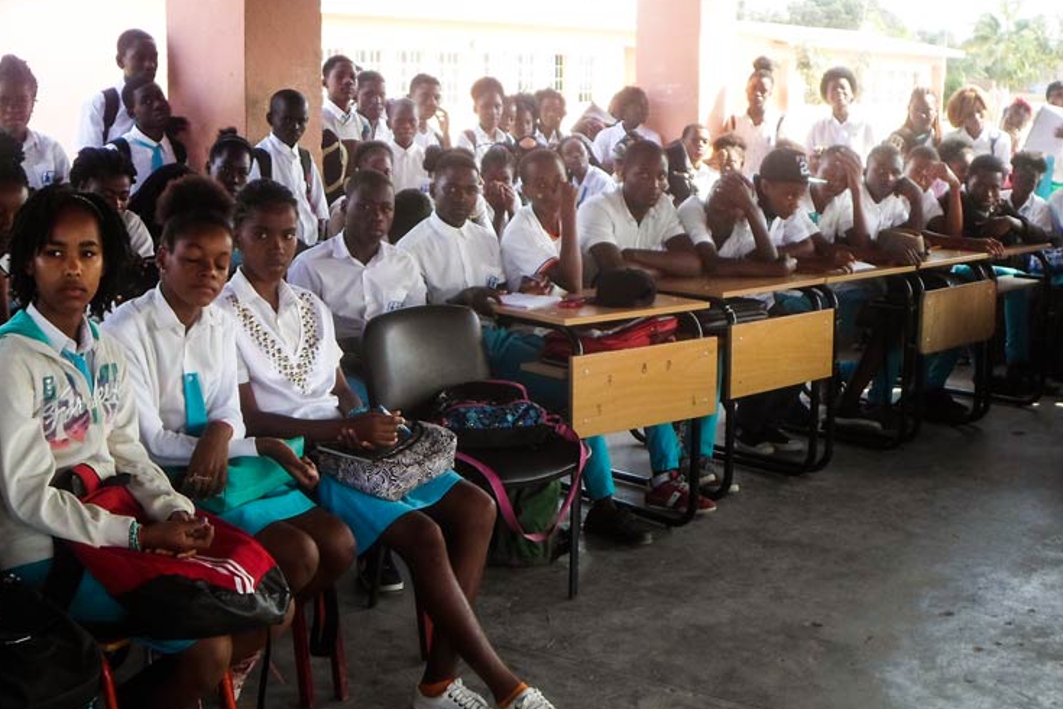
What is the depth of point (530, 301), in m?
4.56
